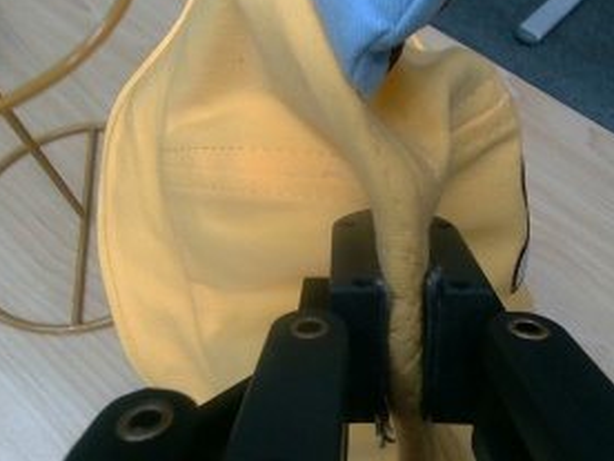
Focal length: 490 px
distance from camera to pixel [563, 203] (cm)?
Around 35.1 cm.
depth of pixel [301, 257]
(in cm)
Roughly 12.9 cm.
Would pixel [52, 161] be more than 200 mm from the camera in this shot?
yes
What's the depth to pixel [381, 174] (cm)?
Somewhere near 8.8 cm.
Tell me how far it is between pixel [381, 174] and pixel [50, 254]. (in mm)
They're about 301 mm apart.
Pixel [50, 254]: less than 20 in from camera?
yes
